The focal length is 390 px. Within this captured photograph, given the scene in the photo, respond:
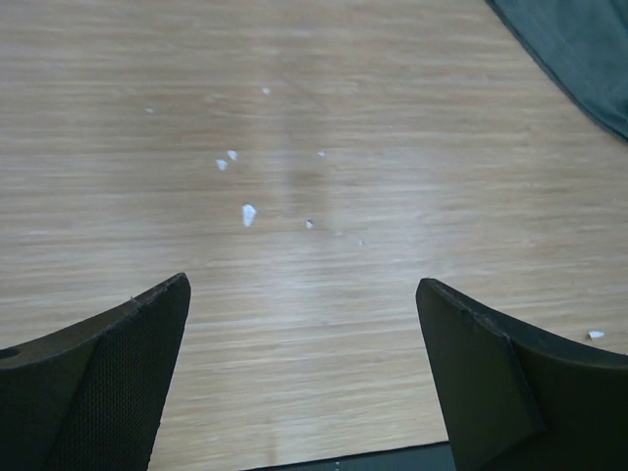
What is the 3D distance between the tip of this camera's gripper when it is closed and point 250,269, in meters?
0.154

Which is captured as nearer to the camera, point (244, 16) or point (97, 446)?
point (97, 446)

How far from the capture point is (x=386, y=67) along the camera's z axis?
28.4 centimetres

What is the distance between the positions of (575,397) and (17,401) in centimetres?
9.2

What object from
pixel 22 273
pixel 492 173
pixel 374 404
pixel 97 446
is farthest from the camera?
pixel 374 404

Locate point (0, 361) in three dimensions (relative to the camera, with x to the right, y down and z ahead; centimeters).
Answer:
(-5.8, 2.3, 7.0)

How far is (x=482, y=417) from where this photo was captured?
0.097 metres

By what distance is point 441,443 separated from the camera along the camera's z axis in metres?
0.361

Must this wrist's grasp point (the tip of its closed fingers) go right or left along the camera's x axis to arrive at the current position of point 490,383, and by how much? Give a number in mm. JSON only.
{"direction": "right", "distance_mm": 46}

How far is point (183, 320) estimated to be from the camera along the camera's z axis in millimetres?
144

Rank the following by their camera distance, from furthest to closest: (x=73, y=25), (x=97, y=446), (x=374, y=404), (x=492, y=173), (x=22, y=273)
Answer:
(x=374, y=404)
(x=492, y=173)
(x=22, y=273)
(x=73, y=25)
(x=97, y=446)

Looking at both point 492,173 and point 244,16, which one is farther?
point 492,173

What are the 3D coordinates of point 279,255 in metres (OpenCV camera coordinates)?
(-0.028, 0.014, 0.298)

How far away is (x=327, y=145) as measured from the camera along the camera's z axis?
0.946 feet

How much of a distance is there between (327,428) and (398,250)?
16.8 centimetres

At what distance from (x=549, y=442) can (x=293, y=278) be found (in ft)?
0.788

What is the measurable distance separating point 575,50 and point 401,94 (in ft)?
0.461

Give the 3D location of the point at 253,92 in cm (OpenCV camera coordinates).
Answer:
(-4.3, -10.3, 27.3)

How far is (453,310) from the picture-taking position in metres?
0.115

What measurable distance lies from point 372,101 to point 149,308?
0.232 meters

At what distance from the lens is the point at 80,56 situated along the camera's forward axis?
0.251 meters

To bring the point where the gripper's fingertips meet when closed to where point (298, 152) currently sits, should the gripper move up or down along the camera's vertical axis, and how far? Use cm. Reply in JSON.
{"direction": "up", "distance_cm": 8.1}

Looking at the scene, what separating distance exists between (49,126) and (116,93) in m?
0.049

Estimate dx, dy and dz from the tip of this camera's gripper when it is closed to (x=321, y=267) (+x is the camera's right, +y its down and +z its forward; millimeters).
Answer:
(8, 5, 157)

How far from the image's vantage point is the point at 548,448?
7.3 cm

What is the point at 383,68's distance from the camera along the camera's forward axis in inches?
11.18

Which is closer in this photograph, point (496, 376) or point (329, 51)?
point (496, 376)
